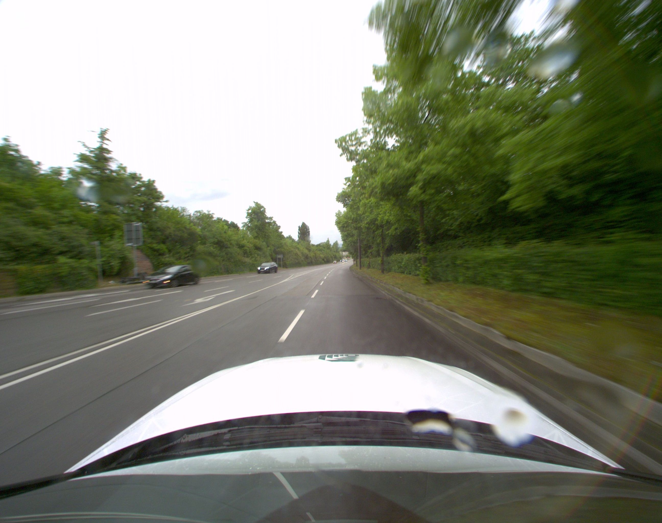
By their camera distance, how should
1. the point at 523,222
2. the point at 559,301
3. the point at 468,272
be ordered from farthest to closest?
the point at 523,222, the point at 468,272, the point at 559,301

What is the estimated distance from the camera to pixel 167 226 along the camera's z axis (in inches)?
915

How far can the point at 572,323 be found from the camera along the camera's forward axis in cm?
381

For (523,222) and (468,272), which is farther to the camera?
(523,222)

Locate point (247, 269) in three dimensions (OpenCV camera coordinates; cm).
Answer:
(-1270, 126, 3567)

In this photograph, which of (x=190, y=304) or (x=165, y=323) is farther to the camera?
(x=190, y=304)

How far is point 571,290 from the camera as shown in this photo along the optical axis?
4726mm

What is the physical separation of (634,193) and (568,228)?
1710 mm

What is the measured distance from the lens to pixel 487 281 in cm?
713

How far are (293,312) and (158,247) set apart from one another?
2125 centimetres

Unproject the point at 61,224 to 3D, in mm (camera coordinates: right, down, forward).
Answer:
(-16870, -2168, 15230)

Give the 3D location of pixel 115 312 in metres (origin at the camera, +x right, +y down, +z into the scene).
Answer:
(-7.54, 1.76, 8.49)

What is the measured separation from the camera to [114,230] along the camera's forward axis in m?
19.1

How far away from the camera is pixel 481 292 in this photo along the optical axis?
265 inches

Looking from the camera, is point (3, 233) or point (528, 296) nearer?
point (528, 296)

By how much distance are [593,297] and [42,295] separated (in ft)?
67.0

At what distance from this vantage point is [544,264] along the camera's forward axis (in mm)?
5051

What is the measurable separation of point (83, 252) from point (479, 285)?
21.7 meters

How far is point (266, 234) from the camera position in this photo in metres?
50.5

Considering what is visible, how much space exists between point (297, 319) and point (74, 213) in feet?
60.6

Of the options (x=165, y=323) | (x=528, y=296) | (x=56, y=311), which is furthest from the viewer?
(x=56, y=311)

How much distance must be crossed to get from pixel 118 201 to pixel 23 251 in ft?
31.8

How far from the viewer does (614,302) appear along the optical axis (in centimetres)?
387
